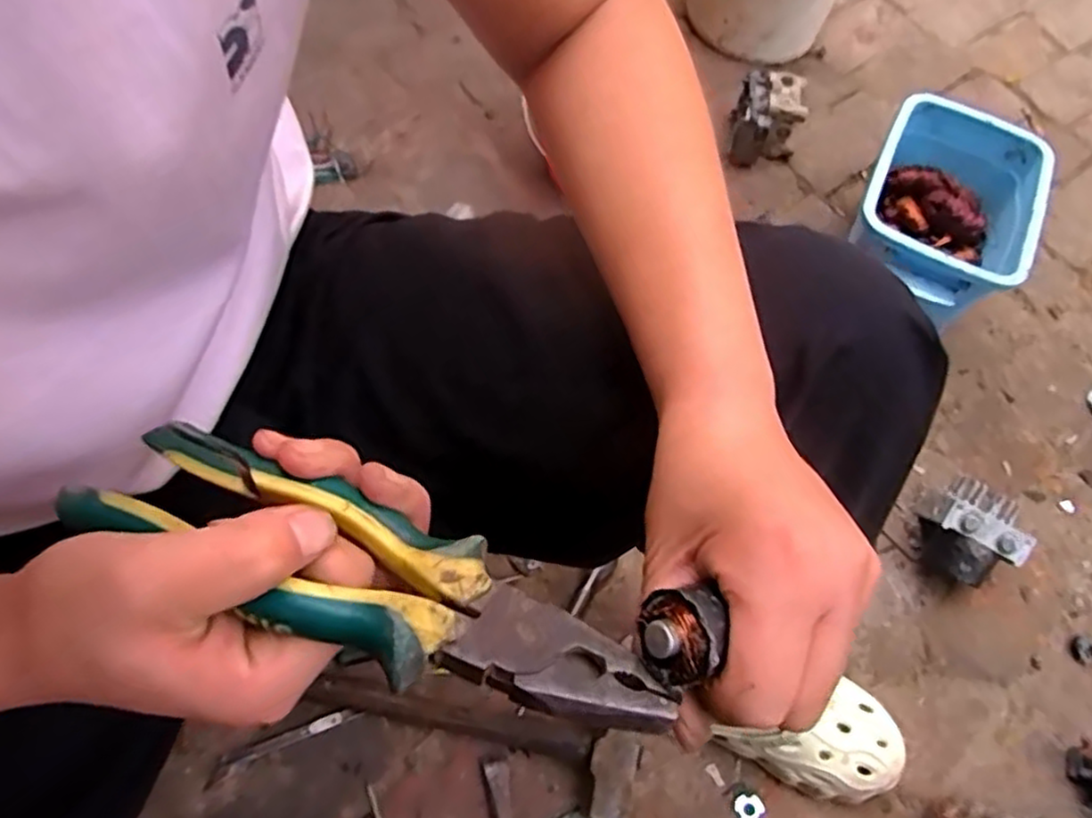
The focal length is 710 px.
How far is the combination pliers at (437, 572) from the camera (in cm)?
21.5
